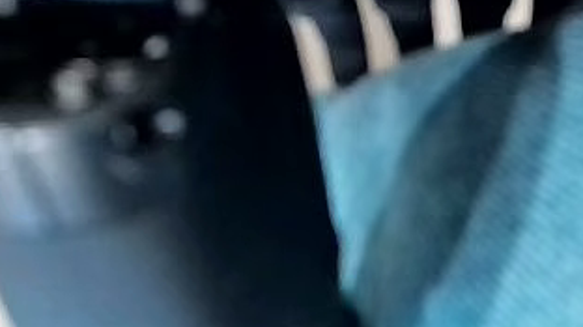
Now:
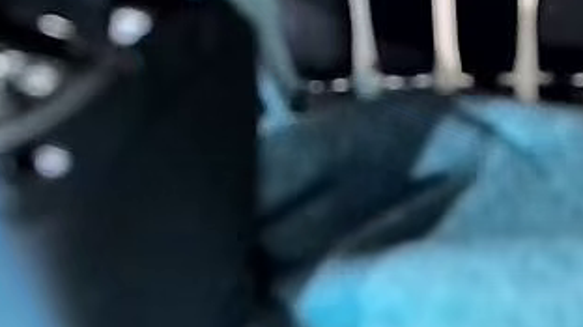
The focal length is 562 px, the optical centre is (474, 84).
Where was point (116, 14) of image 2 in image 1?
moved
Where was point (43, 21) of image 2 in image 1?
moved
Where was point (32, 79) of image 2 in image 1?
moved
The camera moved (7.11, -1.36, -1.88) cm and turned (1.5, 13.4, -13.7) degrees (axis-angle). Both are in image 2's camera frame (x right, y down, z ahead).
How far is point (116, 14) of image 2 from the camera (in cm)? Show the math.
In image 1: it moved, so can't triangulate
Depth by eye ≈ 5.2 cm
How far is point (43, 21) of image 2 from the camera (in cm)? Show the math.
In image 1: it moved, so can't triangulate
Depth by eye ≈ 5.2 cm
